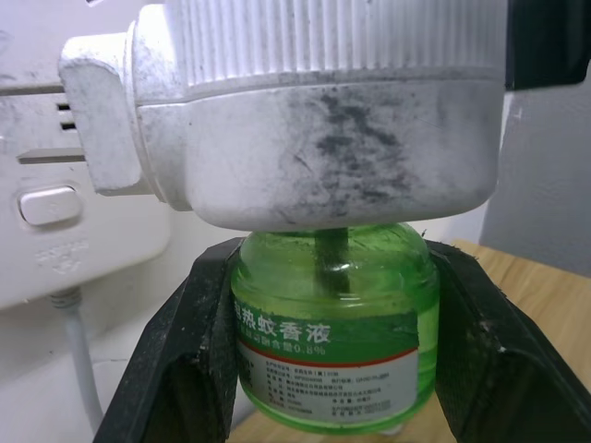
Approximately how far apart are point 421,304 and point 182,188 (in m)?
0.047

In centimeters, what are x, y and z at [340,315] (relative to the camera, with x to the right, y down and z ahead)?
(0.8, 1.6, 6.0)

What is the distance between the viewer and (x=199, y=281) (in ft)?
0.231

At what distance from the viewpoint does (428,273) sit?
6.7 centimetres

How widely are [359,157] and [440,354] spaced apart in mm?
46

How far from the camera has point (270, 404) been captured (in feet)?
0.221

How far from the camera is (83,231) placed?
0.160m

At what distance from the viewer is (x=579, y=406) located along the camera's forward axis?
51 millimetres

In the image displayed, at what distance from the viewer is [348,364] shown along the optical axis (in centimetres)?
6.1

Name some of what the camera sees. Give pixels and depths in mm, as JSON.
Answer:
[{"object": "green liquid bottle", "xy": [334, 329], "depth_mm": 60}]

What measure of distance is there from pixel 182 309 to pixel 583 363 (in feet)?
1.394

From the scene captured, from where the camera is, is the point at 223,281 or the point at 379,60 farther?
the point at 223,281

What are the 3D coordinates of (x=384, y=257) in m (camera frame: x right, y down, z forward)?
(0.016, 0.007, 0.064)

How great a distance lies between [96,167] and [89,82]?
0.015m

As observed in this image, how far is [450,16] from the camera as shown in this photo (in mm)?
49

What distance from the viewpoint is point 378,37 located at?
4.9 cm
